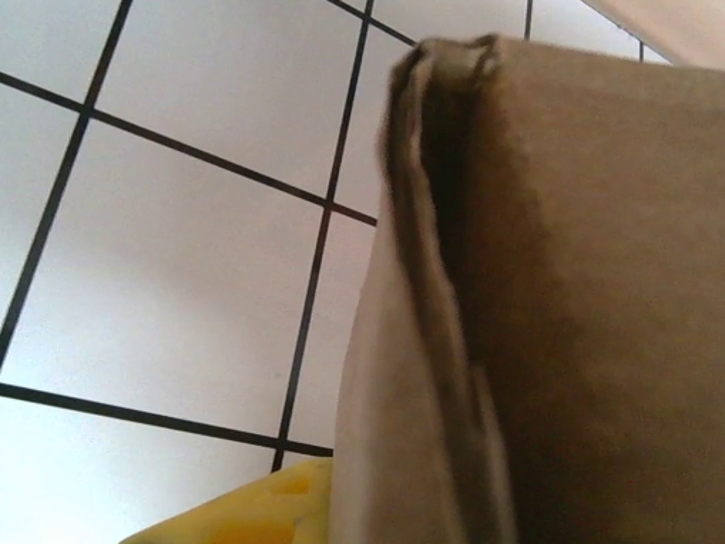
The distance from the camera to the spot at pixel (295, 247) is 22.9cm.
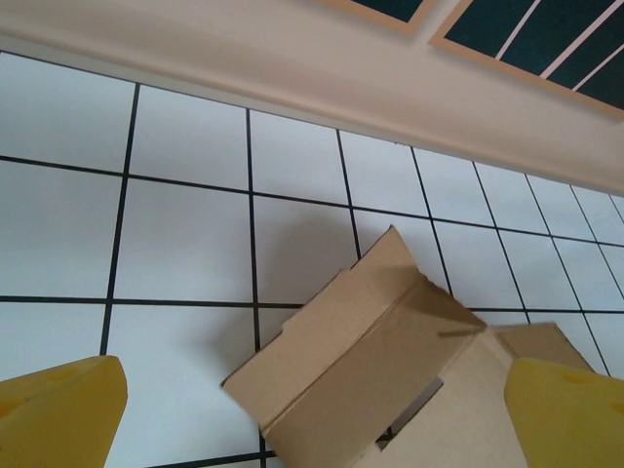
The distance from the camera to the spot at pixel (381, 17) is 34.6cm.
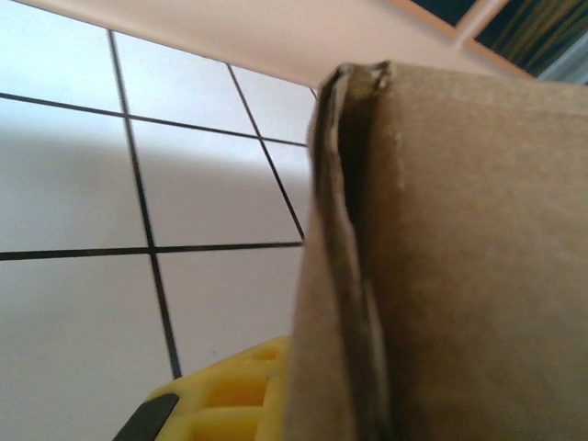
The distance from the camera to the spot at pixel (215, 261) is 19.7cm.
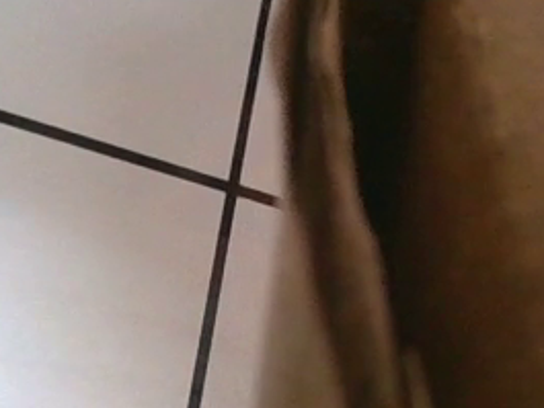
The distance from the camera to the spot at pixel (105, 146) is 24.7cm.
